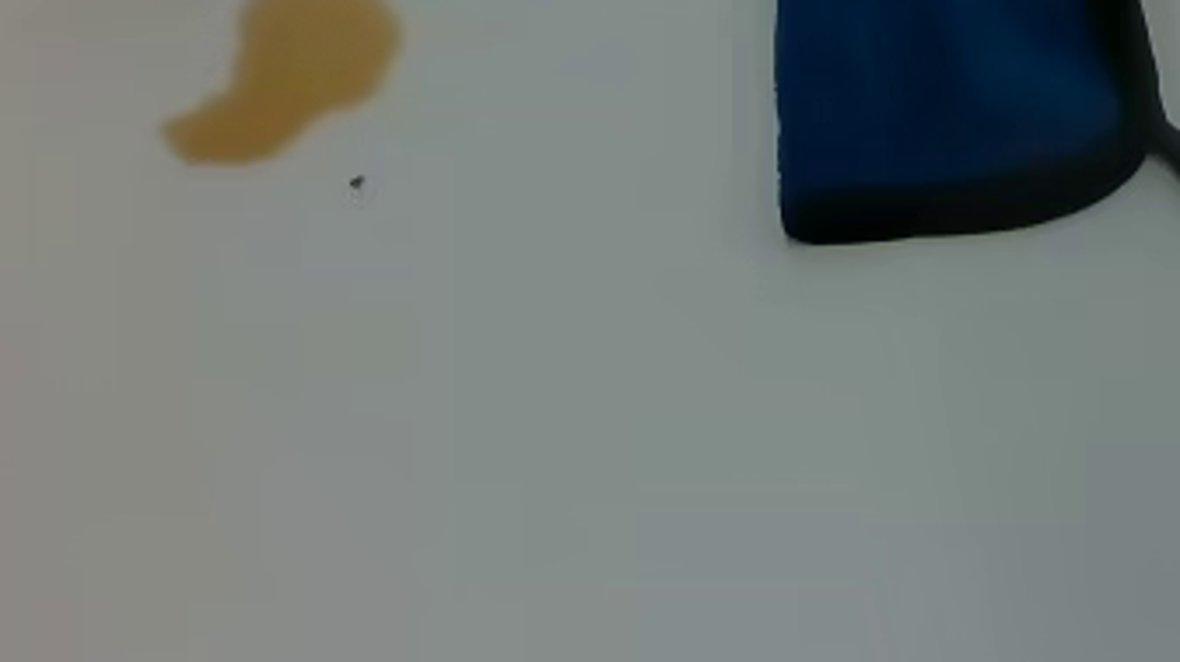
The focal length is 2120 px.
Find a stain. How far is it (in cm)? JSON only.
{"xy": [295, 64], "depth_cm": 61.9}
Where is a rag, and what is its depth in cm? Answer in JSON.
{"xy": [950, 50], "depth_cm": 59.5}
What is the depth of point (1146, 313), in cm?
55.7
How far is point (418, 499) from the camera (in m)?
0.542
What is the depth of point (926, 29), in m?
0.599
